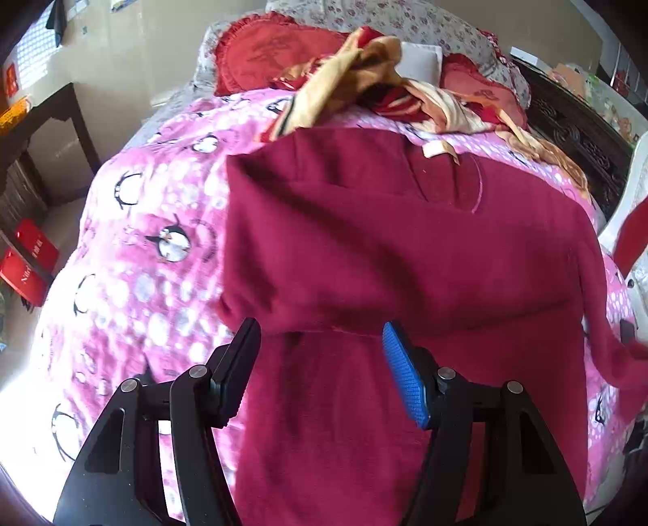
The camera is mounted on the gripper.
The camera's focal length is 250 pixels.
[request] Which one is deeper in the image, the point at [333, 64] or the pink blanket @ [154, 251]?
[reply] The point at [333, 64].
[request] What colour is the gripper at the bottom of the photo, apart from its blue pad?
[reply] It is black.
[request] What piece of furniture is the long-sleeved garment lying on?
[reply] It is lying on a bed.
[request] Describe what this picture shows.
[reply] A black two-part gripper reaches over a dark red long-sleeved garment spread on a pink patterned cover, with a patterned scarf and red cushions behind it.
